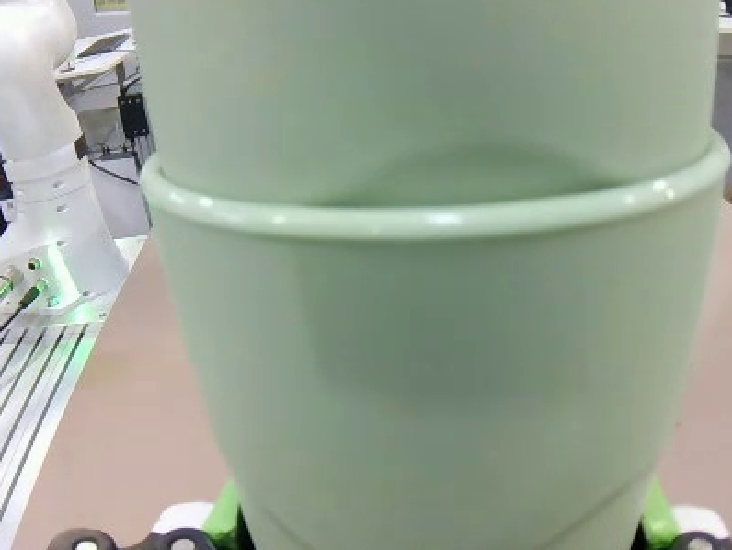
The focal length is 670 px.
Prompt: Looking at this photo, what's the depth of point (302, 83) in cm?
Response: 5.5 cm

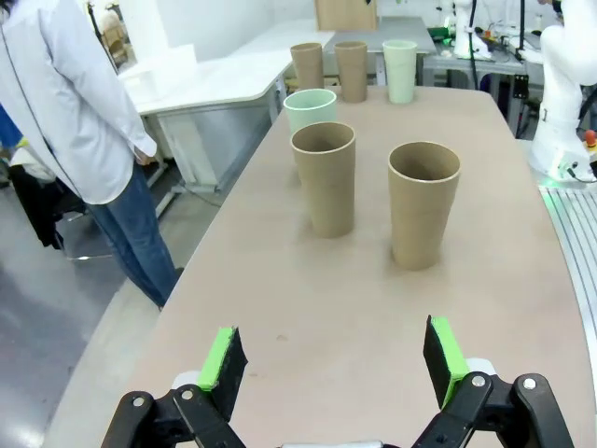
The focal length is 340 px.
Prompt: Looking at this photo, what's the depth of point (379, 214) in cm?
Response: 54.8 cm

